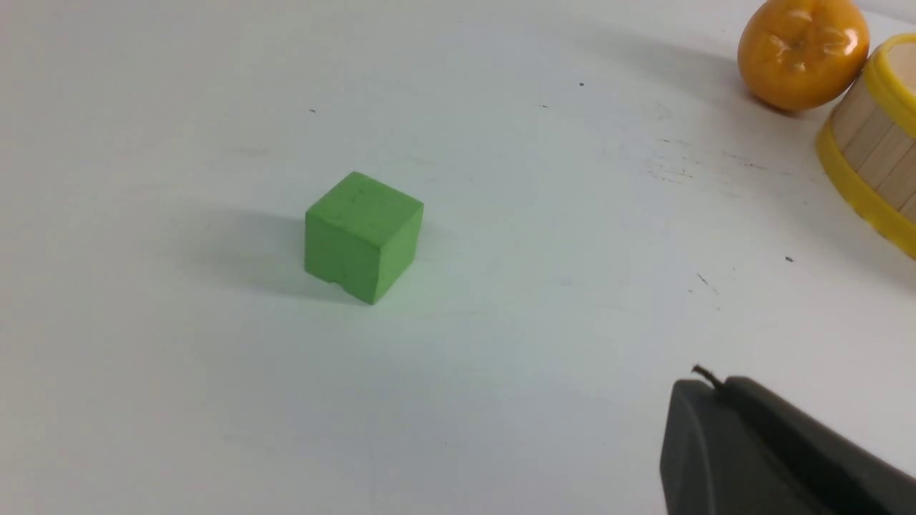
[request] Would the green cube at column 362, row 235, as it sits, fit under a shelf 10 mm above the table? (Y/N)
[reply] N
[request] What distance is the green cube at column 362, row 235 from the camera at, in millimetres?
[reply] It's about 248 mm away.
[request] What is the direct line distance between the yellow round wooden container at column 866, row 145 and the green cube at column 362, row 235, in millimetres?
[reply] approx 321 mm
